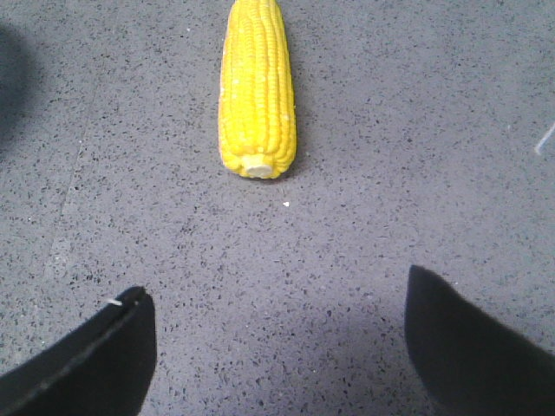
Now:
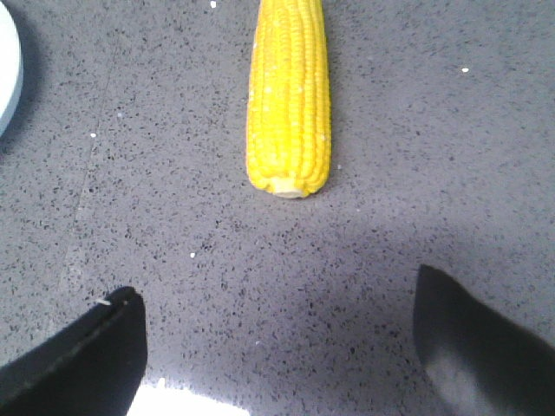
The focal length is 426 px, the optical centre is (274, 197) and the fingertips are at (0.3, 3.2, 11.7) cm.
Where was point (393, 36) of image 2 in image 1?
[349, 45]
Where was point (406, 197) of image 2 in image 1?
[370, 175]
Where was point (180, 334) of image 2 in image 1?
[162, 309]
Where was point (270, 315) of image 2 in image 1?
[248, 287]
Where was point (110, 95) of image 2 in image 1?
[96, 108]
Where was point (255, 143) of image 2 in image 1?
[225, 127]
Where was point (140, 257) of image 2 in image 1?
[122, 243]
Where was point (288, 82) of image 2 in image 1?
[253, 73]
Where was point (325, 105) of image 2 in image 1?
[288, 93]
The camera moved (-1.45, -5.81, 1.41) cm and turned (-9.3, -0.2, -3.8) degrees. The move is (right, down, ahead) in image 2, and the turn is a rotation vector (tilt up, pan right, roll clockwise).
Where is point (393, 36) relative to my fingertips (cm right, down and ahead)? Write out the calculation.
Same point in image 1: (349, 45)
Lens distortion: small
Without the rotation = (349, 45) rotated by (9.3, 0.2, 3.8) degrees = (369, -33)
Shift in y = -33 - 36 = -69 px
Pixels from centre = -33 - 197 = -230 px
Depth = (focal length * move down - pixels from centre * move ahead) / shift = (426 * (-5.81) - (-230) * 1.41) / (-69) = (-2475.06 - (-324.3)) / (-69) = -2150.76 / (-69) = 31.2 cm
Right of the camera: about 8.6 cm
Down from the camera: about -11.7 cm
Offset = (right, down, depth) - fingertips = (8.6, -11.7, 31.2) - (0.3, 3.2, 11.7) = (8.3, -14.9, 19.5) cm
If I closed now, would that point be between the fingertips? no
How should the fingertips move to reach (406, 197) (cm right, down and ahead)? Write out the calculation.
Same point in image 1: (370, 175)
Lens distortion: small
Without the rotation = (370, 175) rotated by (9.3, 0.2, 3.8) degrees = (377, 111)
Shift in y = 111 - 197 = -86 px
Pixels from centre = 111 - 197 = -86 px
Depth = (focal length * move down - pixels from centre * move ahead) / shift = (426 * (-5.81) - (-86) * 1.41) / (-86) = (-2475.06 - (-121.26)) / (-86) = -2353.8 / (-86) = 27.4 cm
Right of the camera = (x - centre x) * depth / focal length = (406 - 274) * 27.4 / 426 = 8.5 cm
Down from the camera = (y - centre y) * depth / focal length = (197 - 197) * 27.4 / 426 = 0.0 cm
Offset = (right, down, depth) - fingertips = (8.5, 0.0, 27.4) - (0.3, 3.2, 11.7) = (8.2, -3.2, 15.7) cm
If I closed now, would that point be between the fingertips? no
